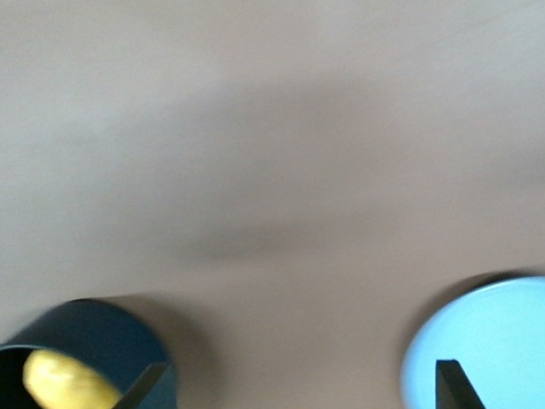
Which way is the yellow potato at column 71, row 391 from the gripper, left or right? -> left
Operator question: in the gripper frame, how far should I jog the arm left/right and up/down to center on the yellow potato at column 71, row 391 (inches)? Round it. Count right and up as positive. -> [-9, -5]
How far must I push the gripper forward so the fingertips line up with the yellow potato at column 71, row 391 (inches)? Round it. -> 8
